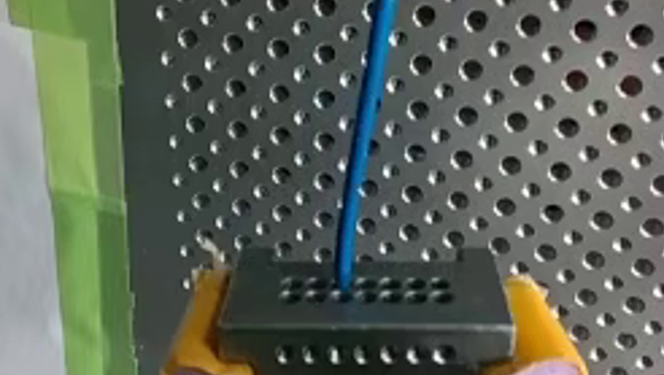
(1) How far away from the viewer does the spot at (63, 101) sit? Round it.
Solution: Around 38 centimetres.
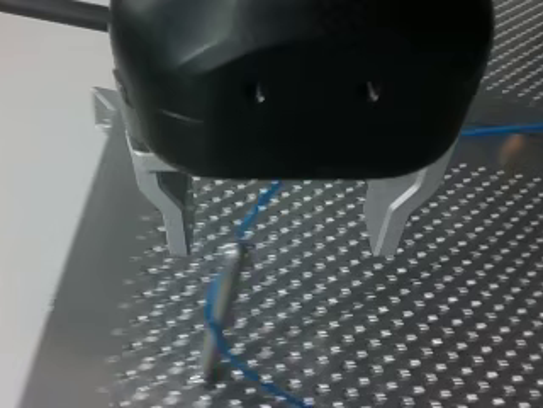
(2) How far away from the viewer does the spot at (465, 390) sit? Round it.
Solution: Around 38 centimetres.
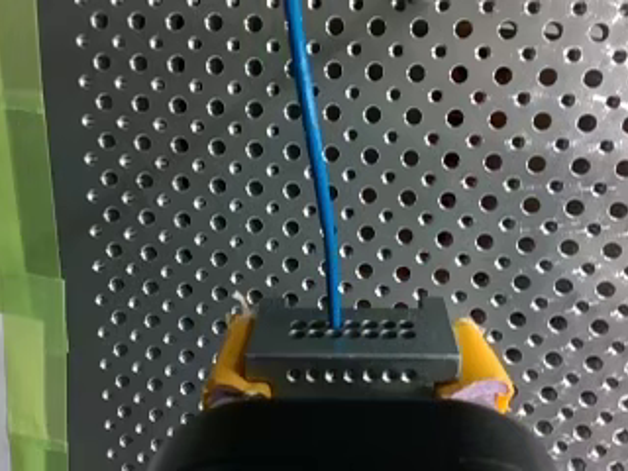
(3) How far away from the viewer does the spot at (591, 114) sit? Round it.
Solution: Around 27 centimetres.
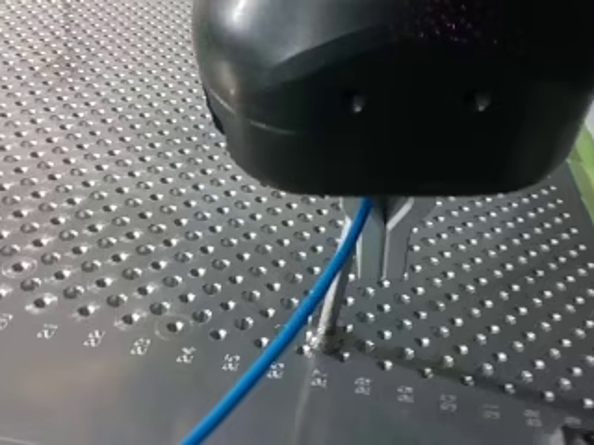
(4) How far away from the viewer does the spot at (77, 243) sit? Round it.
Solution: Around 30 centimetres.
